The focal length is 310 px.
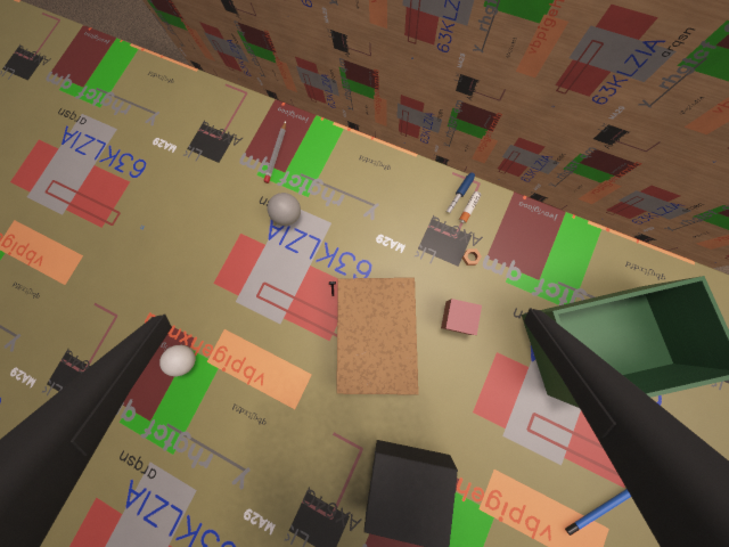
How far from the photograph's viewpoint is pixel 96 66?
495 millimetres

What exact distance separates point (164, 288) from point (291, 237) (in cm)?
18.6

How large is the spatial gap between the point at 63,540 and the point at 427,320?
0.516 metres

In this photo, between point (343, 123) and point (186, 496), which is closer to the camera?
point (186, 496)

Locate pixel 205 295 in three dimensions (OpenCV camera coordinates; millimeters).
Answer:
(-214, 30, 415)

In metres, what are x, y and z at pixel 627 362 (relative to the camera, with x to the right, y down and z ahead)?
(0.308, 0.105, 0.362)

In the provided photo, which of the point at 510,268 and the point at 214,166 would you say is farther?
the point at 214,166

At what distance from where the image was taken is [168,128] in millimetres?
466

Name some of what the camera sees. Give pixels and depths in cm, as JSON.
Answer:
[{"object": "box", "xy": [376, 336], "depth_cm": 35.5}, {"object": "bin", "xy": [646, 336], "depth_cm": 36.6}, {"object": "block", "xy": [461, 317], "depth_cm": 35.3}, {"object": "battery", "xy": [469, 207], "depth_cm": 40.0}, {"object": "nut", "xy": [472, 252], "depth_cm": 39.4}, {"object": "ball", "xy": [284, 209], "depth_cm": 38.6}]

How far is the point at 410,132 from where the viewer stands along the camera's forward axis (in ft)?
2.723

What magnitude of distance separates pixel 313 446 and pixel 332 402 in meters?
0.054

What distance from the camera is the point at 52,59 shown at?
0.504m

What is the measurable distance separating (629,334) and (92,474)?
0.677 metres

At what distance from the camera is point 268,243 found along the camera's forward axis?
16.62 inches

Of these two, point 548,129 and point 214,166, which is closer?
point 214,166

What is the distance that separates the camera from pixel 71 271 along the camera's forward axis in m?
0.435

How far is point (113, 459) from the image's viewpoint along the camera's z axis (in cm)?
38.6

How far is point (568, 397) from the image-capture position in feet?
1.044
